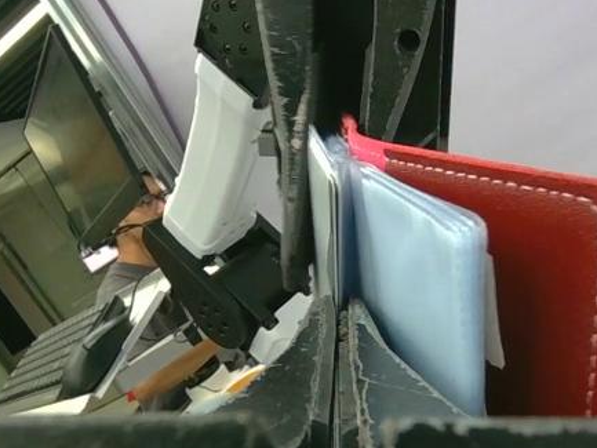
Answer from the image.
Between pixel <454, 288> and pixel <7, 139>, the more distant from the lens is pixel <7, 139>.
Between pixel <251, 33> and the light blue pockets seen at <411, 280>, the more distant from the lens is pixel <251, 33>.
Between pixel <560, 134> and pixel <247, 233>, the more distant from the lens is pixel <560, 134>.
